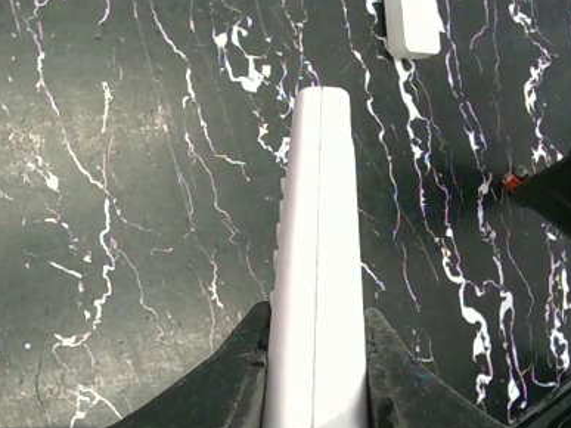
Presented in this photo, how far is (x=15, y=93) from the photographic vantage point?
32.1 centimetres

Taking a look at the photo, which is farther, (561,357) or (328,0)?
(561,357)

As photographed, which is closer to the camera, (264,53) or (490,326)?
(264,53)

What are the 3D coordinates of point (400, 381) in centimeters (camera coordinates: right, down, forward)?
(1.8, 2.6, 9.6)

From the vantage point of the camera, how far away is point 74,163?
1.099 feet

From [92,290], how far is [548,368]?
1.353ft

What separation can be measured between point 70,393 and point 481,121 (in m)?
0.37

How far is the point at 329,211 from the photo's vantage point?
0.13 m

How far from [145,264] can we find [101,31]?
0.13 meters

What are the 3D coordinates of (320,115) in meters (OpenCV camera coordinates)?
(0.009, -0.025, 0.163)

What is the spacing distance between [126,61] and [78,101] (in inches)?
1.39

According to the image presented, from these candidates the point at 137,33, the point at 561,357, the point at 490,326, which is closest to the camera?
the point at 137,33

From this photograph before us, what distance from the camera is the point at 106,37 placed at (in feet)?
1.14

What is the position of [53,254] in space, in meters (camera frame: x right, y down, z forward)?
(-0.115, 0.021, 0.327)

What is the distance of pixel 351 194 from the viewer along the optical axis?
14.2 centimetres

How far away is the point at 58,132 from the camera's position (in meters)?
0.33

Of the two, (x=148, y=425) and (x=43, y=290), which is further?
(x=43, y=290)

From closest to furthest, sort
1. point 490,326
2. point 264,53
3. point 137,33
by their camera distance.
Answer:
1. point 137,33
2. point 264,53
3. point 490,326

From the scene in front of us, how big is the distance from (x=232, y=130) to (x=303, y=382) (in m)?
0.30

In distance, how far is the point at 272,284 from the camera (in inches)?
15.58

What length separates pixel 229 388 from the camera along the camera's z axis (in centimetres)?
9.4

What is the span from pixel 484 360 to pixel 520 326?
0.05 m

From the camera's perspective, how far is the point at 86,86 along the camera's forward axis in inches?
13.40
